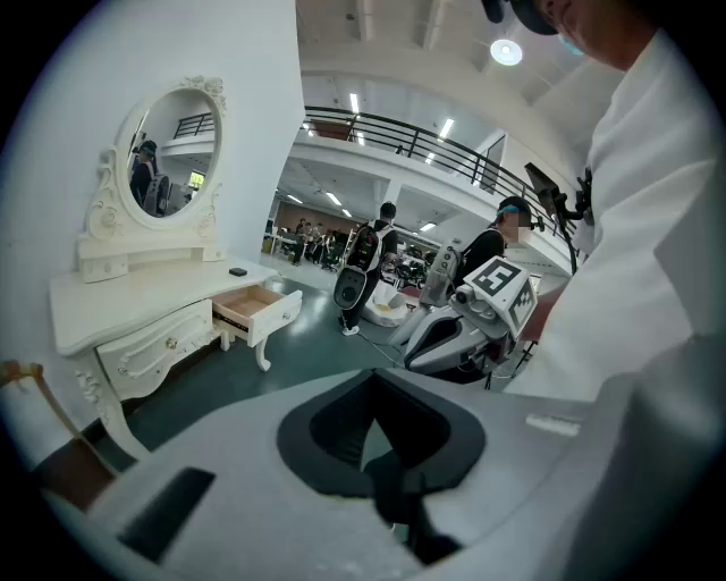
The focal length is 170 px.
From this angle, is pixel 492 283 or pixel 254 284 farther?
pixel 254 284

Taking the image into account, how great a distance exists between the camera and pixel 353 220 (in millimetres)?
5347

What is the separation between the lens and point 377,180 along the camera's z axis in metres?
3.322

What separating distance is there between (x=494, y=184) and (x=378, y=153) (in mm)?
2722

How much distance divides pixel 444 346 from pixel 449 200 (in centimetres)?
370.3

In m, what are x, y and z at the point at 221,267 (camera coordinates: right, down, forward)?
(-0.761, -0.111, 0.742)

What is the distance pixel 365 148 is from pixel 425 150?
4.248 feet

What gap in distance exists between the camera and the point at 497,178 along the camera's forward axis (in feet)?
9.863

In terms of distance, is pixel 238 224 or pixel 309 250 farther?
pixel 309 250

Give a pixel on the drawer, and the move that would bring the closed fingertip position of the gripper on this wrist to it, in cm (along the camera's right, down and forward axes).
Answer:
[253, 305], offset (-58.8, 3.8, 67.6)

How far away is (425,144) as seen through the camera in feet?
9.511

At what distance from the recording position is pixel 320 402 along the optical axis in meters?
0.068

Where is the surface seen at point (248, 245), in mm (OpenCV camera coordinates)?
(-952, -347, 1212)

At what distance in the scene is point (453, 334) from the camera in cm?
21.8

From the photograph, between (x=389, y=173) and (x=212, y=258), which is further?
(x=389, y=173)

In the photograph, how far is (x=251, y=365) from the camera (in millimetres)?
1151

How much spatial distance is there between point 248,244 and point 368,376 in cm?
151.9

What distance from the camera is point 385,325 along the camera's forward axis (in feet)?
9.534
